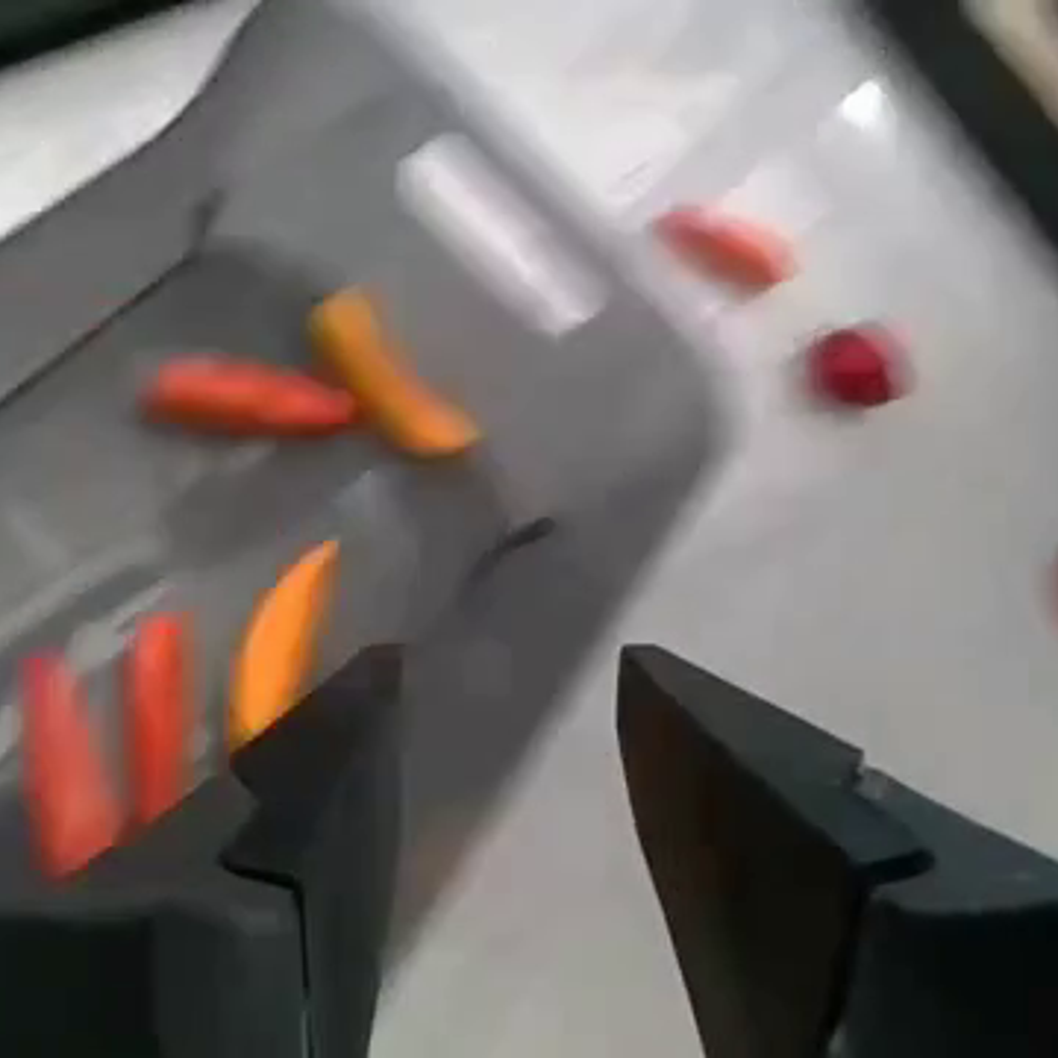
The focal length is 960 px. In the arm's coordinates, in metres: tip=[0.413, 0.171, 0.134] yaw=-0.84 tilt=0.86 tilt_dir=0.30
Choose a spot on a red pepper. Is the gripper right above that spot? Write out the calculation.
Red pepper: pixel (218, 395)
Where the gripper would land: (219, 826)
Error right in the image ≈ -0.012 m
Error up in the image ≈ 0.105 m
Image right, in the arm's axes = (cos(yaw), sin(yaw)) = (cos(-0.84), sin(-0.84)) = (0.667, -0.745)
Image up, in the arm's axes = (-sin(yaw), cos(yaw)) = (0.745, 0.667)
Move = error right × image right + error up × image up = -0.012 × (0.667, -0.745) + 0.105 × (0.745, 0.667) = (0.070, 0.079) m
Goal = tip + move = (0.413, 0.171) + (0.070, 0.079) = (0.483, 0.250) m
Distance to move = √(0.070² + 0.079²) = 0.106 m
Lined up (within 0.02 m)? 0.106 ≥ 0.02, so no
